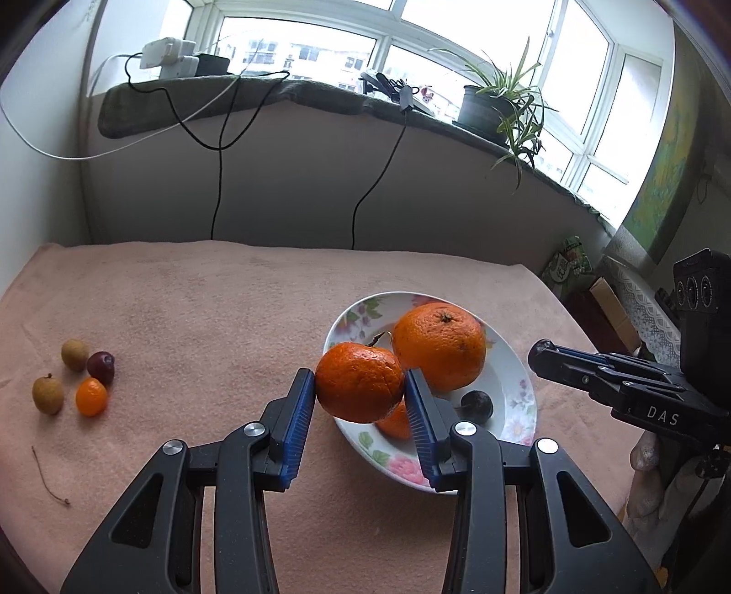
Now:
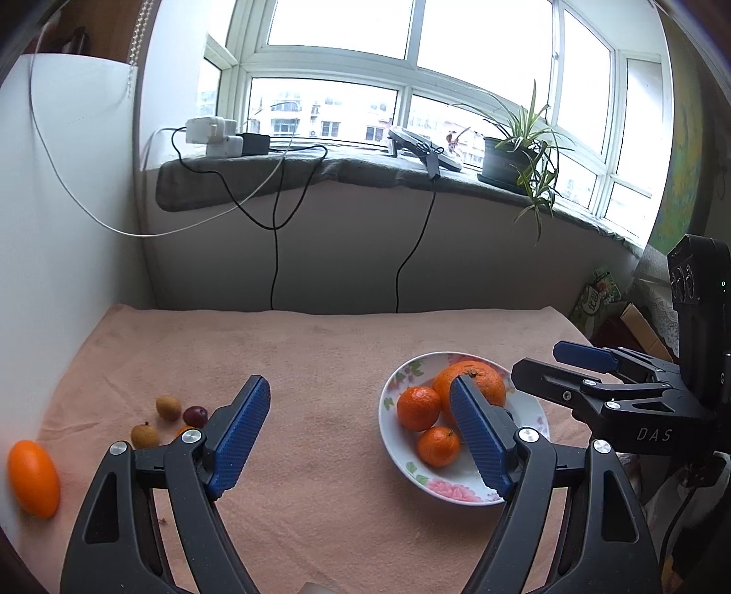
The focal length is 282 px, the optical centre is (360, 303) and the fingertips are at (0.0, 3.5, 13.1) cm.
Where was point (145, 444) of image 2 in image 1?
[44, 401]
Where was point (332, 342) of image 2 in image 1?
[272, 275]
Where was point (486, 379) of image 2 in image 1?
[464, 325]
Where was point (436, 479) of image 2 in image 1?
[399, 456]
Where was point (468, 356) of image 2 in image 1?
[437, 299]
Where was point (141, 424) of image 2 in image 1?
[44, 377]
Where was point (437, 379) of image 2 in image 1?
[400, 322]
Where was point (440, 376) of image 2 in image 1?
[404, 319]
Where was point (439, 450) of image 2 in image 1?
[400, 417]
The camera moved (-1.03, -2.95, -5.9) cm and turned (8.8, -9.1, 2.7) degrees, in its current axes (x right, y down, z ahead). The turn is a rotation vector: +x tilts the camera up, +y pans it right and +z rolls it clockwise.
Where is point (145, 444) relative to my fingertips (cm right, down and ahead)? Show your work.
In image 1: (44, 401)
Lens distortion: too large to triangulate
Estimated depth ≈ 16.5 cm
Right of the camera ≈ -18.4 cm
Down from the camera ≈ 12.0 cm
From the fingertips = (right, down, depth) - fingertips = (-18.4, 12.0, 16.5) - (0.0, 3.5, 13.1) = (-18.4, 8.5, 3.4) cm
Is that point where the fingertips would close? no
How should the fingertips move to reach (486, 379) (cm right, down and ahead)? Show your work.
In image 1: (464, 325)
Lens distortion: too large to triangulate
Estimated depth ≈ 23.1 cm
Right of the camera ≈ 11.5 cm
Down from the camera ≈ 6.9 cm
From the fingertips = (right, down, depth) - fingertips = (11.5, 6.9, 23.1) - (0.0, 3.5, 13.1) = (11.5, 3.4, 10.0) cm
Is that point where the fingertips would close? no
